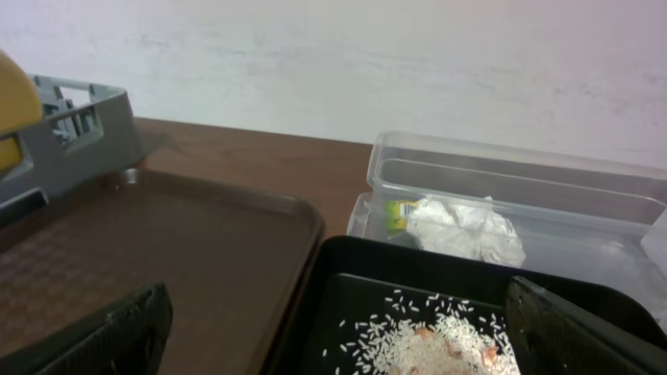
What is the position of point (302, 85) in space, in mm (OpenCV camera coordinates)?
(-48, -173, 583)

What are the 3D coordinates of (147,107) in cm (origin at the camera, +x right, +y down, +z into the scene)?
(-35.0, -15.0, 64.3)

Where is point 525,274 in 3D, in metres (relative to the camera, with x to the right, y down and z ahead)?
(0.171, 0.078, 0.294)

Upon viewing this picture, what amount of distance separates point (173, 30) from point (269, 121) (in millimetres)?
217

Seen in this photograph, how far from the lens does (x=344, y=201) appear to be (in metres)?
0.452

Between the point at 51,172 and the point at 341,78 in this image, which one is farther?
the point at 341,78

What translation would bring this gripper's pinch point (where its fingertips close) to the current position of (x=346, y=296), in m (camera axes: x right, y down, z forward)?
(0.015, 0.067, 0.216)

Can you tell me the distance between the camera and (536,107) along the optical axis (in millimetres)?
549

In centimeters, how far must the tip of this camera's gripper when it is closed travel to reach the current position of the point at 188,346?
21.5

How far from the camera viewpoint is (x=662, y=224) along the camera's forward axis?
14.06 inches

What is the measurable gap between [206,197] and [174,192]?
4.4 centimetres

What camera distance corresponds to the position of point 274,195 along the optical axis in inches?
16.57

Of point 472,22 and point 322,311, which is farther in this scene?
point 472,22

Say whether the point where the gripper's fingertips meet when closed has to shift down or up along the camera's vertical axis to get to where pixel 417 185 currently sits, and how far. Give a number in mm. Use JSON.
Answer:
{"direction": "up", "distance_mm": 35}

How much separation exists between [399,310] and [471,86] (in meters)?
0.404

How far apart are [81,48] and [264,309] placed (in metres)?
0.613

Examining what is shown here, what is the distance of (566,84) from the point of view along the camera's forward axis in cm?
52.6

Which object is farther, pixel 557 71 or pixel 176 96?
pixel 176 96

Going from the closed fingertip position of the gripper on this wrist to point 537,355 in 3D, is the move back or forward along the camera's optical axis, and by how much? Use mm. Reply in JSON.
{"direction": "back", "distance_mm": 18}

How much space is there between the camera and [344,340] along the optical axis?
272 mm

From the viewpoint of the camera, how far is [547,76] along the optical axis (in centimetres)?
52.4

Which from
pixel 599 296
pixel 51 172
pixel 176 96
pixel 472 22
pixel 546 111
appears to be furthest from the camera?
pixel 176 96

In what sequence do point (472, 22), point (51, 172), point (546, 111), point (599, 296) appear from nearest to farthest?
point (599, 296)
point (51, 172)
point (472, 22)
point (546, 111)

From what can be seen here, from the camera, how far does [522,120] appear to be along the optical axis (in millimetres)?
562

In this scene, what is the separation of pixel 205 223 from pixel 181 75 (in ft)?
1.140

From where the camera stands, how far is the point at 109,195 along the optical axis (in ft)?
1.377

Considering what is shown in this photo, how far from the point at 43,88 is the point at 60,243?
1.005ft
